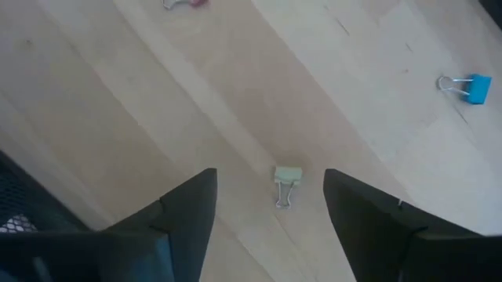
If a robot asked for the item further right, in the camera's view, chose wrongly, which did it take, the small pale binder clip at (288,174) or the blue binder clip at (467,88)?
The small pale binder clip
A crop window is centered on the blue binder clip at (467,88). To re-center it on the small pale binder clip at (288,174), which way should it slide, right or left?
Left
